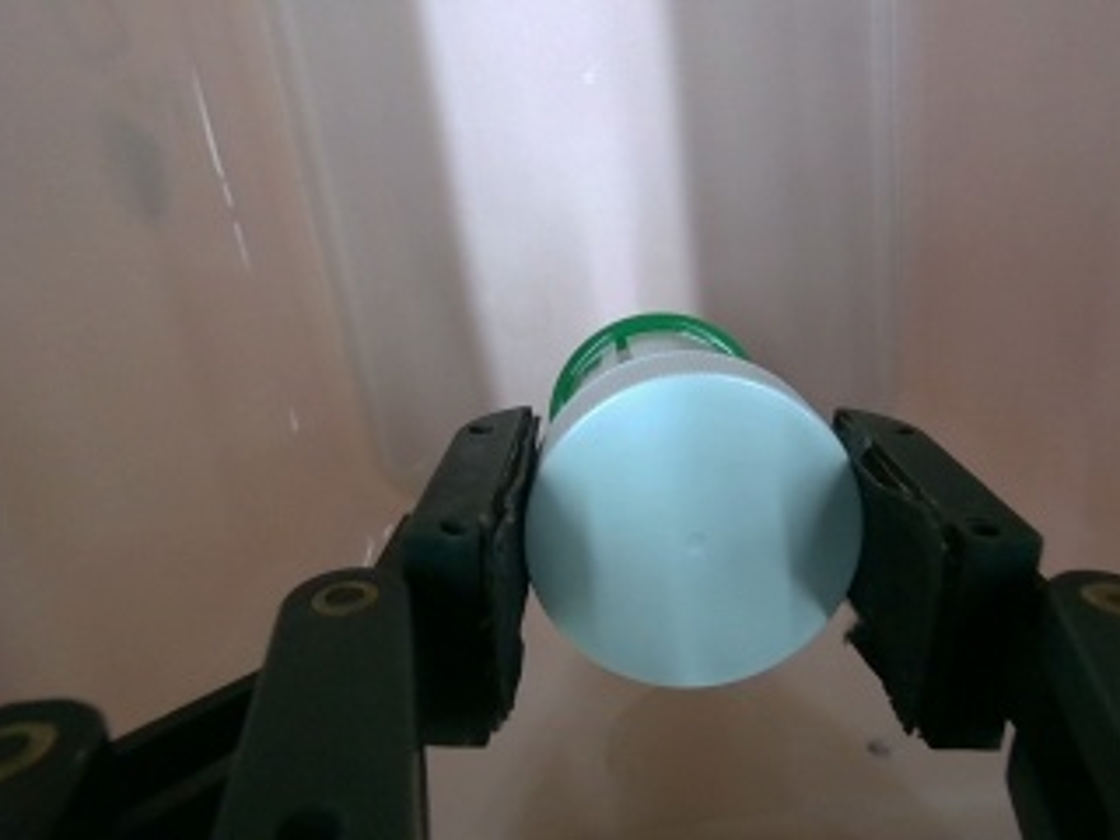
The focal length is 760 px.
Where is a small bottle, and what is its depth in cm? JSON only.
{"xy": [687, 561], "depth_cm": 8.3}
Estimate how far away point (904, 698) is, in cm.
7.7
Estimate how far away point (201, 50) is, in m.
0.17
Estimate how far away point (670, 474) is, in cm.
8.1
